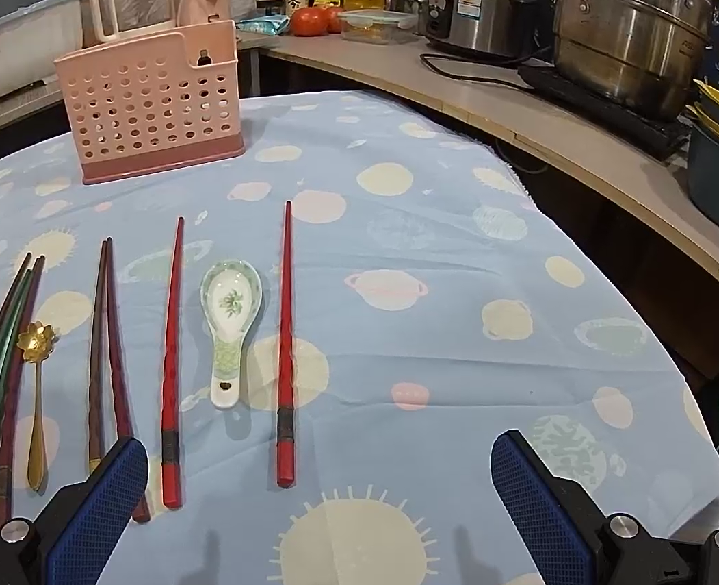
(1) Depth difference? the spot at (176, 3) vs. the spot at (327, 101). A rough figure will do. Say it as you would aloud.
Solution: sixteen centimetres
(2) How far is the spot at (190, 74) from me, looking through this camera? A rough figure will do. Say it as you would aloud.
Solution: thirty-five centimetres
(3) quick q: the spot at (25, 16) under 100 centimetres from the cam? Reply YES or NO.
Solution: YES
